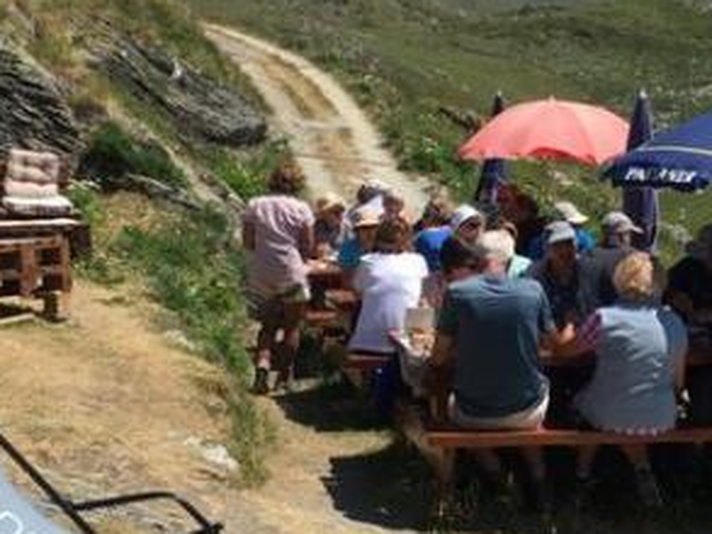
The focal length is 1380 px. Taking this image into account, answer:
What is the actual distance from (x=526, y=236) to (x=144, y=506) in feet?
21.2

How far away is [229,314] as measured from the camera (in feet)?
50.1

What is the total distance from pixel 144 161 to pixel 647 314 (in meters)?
11.2

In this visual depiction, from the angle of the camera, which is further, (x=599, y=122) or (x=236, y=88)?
(x=236, y=88)

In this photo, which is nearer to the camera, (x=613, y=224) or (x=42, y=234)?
(x=613, y=224)

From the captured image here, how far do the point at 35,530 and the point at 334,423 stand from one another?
5559mm

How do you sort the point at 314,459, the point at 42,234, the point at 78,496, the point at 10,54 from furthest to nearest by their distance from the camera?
the point at 10,54 → the point at 42,234 → the point at 314,459 → the point at 78,496

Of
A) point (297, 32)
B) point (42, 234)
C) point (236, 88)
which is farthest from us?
point (297, 32)

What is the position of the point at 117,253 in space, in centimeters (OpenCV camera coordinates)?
(-273, -15, 1603)

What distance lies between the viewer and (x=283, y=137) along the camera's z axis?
3038 cm

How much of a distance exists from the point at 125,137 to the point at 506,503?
11460mm

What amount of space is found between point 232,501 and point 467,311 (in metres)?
1.90

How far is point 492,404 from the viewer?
29.4ft

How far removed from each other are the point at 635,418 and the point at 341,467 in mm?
2425

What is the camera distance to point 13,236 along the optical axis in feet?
43.0

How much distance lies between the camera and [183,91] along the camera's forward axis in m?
26.5

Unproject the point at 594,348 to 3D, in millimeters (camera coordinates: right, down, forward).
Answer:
(1601, 547, 9168)

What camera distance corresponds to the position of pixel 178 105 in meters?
25.8

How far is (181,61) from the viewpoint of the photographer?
28.4m

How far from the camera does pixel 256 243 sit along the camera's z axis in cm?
1215

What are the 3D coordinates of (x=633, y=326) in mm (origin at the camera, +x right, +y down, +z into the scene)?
(1817, 390, 8937)

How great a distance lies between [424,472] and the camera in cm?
998

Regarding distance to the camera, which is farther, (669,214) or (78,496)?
(669,214)
